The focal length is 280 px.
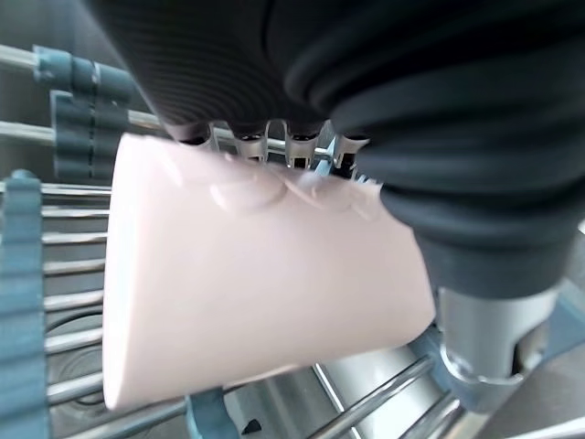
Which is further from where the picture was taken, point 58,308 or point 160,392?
point 58,308

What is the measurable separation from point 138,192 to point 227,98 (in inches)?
1.27

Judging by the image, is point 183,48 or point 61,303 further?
point 61,303

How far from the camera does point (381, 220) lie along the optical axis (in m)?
0.096

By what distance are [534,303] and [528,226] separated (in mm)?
23

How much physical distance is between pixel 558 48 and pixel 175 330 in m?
0.086

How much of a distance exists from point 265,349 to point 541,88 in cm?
8.1

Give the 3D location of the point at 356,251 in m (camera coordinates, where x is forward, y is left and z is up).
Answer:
(0.089, -0.019, -0.005)

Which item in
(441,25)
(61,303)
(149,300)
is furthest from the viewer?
(61,303)

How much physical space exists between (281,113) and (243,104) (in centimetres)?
1.1

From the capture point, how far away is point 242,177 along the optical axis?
0.081 m

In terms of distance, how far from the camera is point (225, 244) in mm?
73

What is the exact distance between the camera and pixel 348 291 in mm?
89

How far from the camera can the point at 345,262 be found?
3.43 inches

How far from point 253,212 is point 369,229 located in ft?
0.128

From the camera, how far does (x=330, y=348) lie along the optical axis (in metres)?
0.096

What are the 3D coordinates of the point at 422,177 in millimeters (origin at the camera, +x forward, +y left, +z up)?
(57, -25, 11)

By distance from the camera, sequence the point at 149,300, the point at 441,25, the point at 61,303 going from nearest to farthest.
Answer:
the point at 441,25
the point at 149,300
the point at 61,303

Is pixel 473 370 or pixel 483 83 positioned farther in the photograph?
pixel 473 370

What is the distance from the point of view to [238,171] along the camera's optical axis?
0.082 metres

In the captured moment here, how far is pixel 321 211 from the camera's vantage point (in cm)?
8.6

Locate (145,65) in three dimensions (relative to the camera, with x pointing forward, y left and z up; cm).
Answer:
(6.1, 3.2, 3.6)

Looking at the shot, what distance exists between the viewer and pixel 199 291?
0.231 feet
